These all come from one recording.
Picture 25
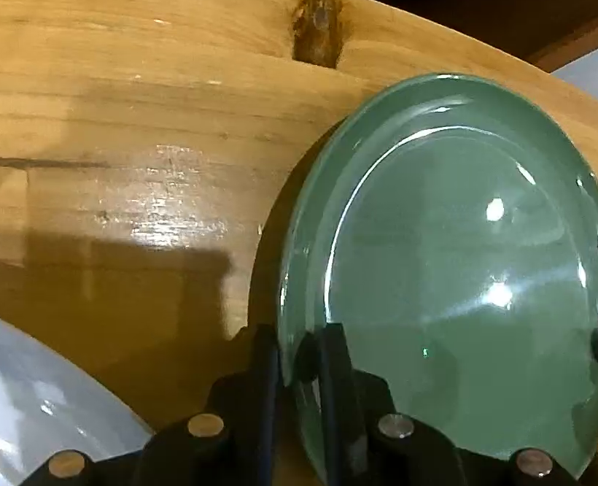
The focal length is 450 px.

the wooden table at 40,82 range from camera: 116 millimetres
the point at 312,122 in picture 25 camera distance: 151 millimetres
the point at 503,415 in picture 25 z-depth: 160 millimetres
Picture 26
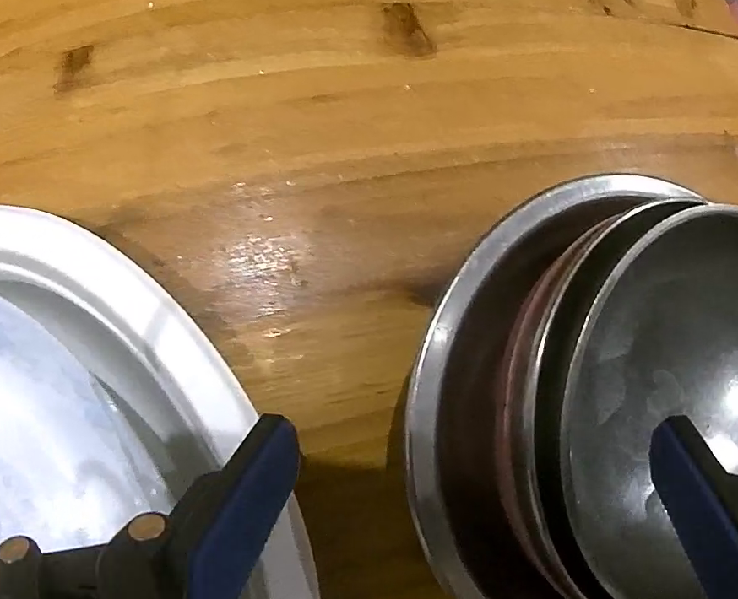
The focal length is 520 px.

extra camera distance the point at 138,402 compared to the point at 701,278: 22 millimetres
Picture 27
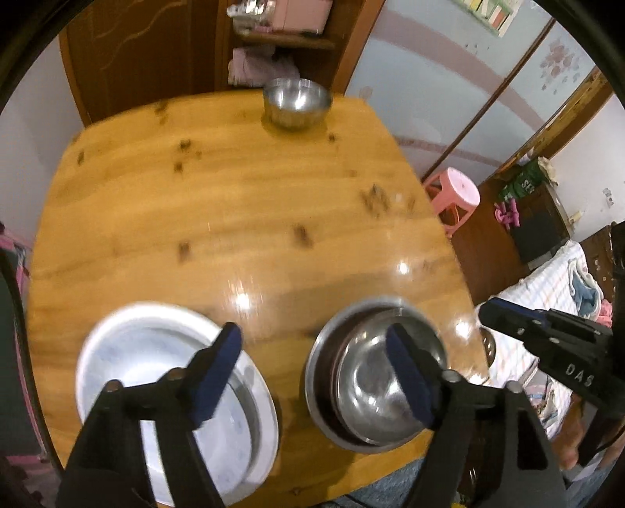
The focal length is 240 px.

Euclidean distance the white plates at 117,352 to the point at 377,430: 247 millimetres
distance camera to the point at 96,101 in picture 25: 123 millimetres
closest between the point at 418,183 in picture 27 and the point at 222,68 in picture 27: the point at 418,183 in picture 27
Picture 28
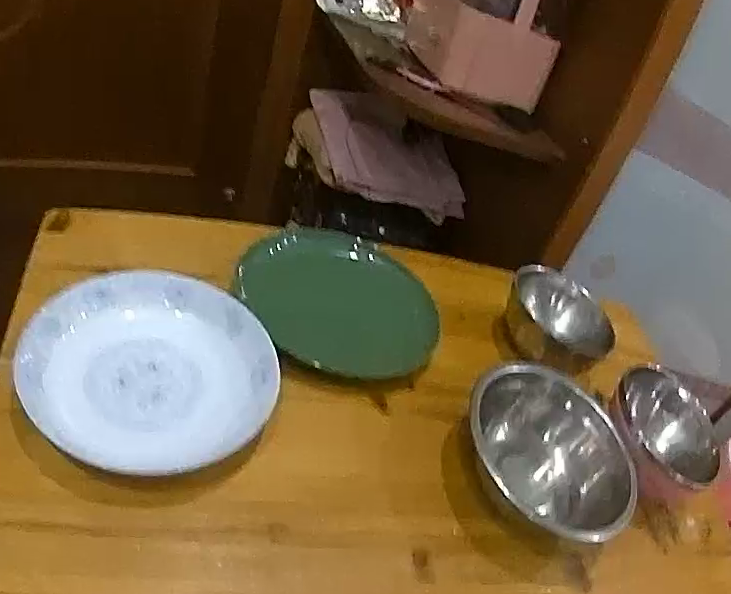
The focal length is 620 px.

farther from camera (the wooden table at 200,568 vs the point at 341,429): the point at 341,429
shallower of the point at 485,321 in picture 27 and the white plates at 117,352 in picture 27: the point at 485,321 in picture 27
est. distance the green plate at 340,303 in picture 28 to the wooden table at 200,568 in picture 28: 264 millimetres
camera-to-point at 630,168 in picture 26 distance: 199 millimetres
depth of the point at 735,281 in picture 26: 123 millimetres
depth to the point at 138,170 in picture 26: 168 millimetres
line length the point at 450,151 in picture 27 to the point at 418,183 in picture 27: 1057 millimetres
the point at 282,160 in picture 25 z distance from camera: 144 millimetres
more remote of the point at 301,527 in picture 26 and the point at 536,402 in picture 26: the point at 301,527 in picture 26
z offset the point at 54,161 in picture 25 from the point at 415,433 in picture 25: 37 millimetres
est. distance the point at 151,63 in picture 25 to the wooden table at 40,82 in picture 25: 37 millimetres
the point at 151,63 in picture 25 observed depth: 131 millimetres
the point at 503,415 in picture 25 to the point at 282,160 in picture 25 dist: 132 millimetres
